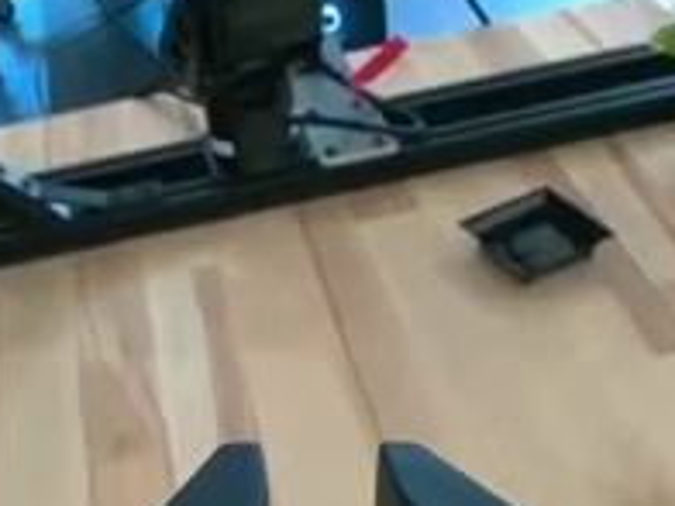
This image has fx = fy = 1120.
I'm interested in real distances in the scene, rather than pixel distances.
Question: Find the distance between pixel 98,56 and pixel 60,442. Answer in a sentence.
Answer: As the crow flies, pixel 98,56 to pixel 60,442 is 82.5 inches.

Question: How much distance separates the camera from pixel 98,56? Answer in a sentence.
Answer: The distance from the camera to pixel 98,56 is 99.7 inches.

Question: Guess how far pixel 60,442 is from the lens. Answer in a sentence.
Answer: The range from the camera to pixel 60,442 is 21.6 inches.

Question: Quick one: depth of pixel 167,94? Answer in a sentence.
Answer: The distance from the camera to pixel 167,94 comes out to 32.8 inches.

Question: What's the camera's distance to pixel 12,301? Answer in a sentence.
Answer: Looking through the camera, pixel 12,301 is about 25.6 inches away.

